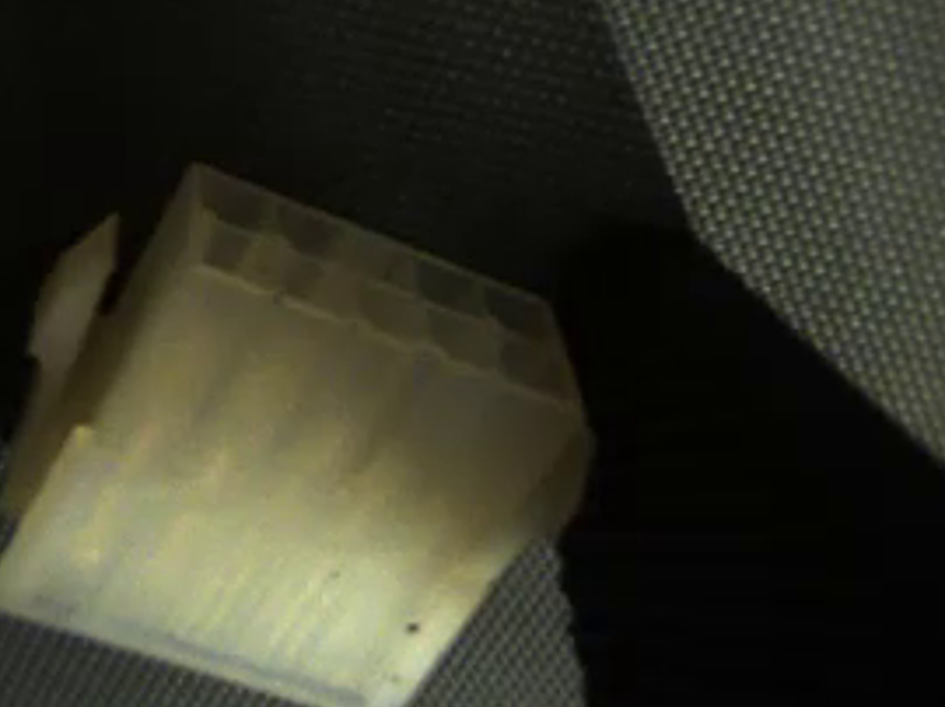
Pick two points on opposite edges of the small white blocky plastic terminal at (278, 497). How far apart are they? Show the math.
True size ≈ 2.6 cm
Edges: (224, 678), (359, 233)
Apparent size = √((359 − 224)² + (678 − 233)²) = 465 px
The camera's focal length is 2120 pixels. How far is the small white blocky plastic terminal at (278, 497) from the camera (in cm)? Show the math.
Depth = focal length × true size ÷ apparent size = 2120 × 2.6 ÷ 465 = 11.9 cm
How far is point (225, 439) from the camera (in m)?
0.111
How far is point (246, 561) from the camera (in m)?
0.115
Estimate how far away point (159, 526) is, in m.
0.114
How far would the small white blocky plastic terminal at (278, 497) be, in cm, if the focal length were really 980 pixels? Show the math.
Depth = focal length × true size ÷ apparent size = 980 × 2.6 ÷ 465 = 5.5 cm
